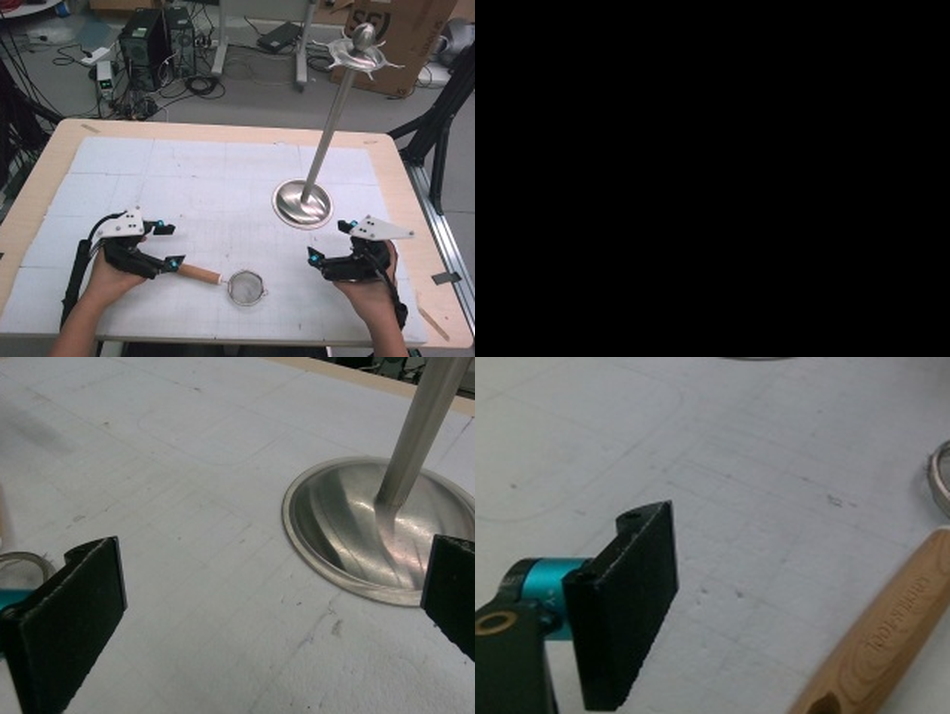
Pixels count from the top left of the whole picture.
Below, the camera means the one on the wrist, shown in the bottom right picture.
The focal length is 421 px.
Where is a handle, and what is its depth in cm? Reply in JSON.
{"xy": [889, 631], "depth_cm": 14.6}
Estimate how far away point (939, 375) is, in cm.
33.7
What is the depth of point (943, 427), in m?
0.279
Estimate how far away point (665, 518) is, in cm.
9.7
